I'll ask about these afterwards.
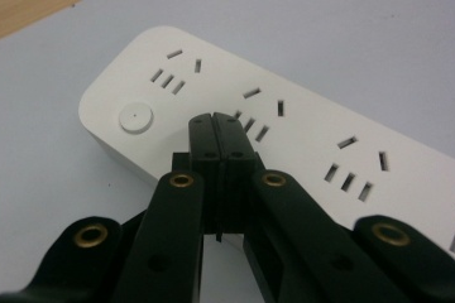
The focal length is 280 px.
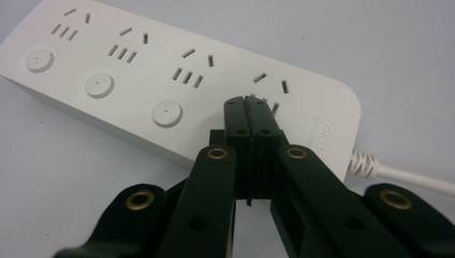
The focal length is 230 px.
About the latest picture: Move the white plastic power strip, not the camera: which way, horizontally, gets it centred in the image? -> right
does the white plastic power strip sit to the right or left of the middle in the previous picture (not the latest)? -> right
